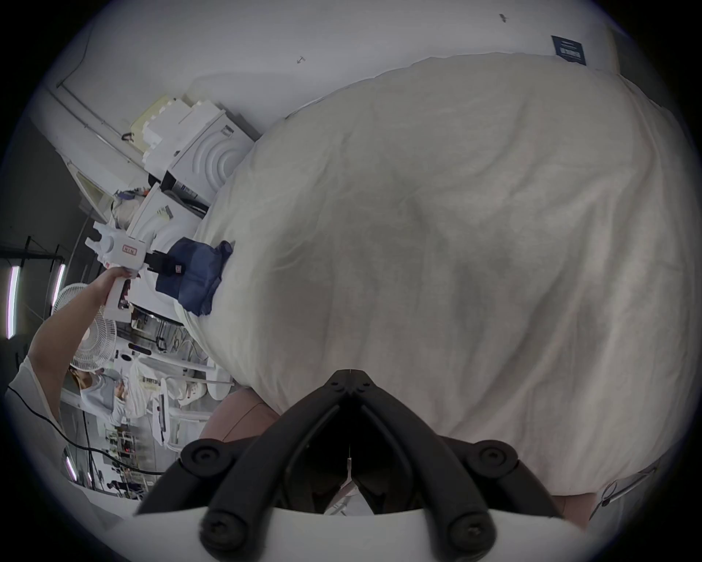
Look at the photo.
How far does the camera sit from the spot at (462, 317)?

14.7cm

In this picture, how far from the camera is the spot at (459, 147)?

20.9cm

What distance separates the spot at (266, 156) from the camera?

62.7cm

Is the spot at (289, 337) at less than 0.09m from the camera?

no

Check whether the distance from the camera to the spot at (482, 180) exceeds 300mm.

no

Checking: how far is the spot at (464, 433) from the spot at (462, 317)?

9.1cm

